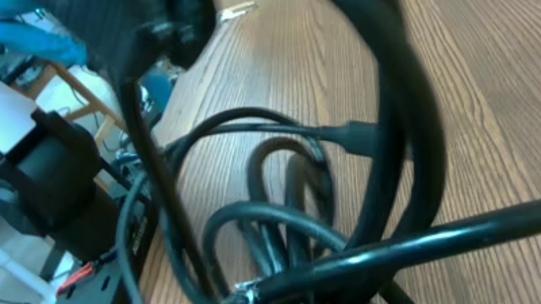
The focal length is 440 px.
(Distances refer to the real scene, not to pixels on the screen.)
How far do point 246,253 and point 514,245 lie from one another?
223mm

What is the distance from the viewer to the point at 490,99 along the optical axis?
1.348 ft

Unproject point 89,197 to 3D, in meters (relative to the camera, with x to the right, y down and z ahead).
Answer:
(-0.158, 0.041, 0.403)

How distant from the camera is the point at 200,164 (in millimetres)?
545

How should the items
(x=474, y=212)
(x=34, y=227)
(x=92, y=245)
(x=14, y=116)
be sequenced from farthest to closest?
(x=92, y=245) > (x=34, y=227) > (x=14, y=116) > (x=474, y=212)

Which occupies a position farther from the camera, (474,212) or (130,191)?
(130,191)

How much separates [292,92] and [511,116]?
0.276 meters

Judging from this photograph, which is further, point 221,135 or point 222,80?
point 222,80

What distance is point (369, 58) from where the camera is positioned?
0.556 m

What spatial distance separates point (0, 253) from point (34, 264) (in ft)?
0.752

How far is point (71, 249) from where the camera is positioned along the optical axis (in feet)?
1.364

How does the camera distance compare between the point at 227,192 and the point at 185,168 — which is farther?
the point at 185,168

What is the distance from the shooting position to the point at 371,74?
1.739 feet

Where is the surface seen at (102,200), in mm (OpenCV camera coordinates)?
(-153, 45, 418)

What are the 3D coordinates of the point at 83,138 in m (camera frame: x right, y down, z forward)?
(-0.159, -0.012, 0.392)

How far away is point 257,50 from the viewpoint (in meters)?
0.723

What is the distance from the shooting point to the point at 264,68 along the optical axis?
66.3 centimetres

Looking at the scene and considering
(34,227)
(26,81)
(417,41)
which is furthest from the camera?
(26,81)

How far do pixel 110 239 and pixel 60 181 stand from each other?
0.084 metres

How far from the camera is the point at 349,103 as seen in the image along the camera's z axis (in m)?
0.505

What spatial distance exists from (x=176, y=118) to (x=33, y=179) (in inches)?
12.69

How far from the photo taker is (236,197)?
18.46 inches

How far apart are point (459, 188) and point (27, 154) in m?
0.346
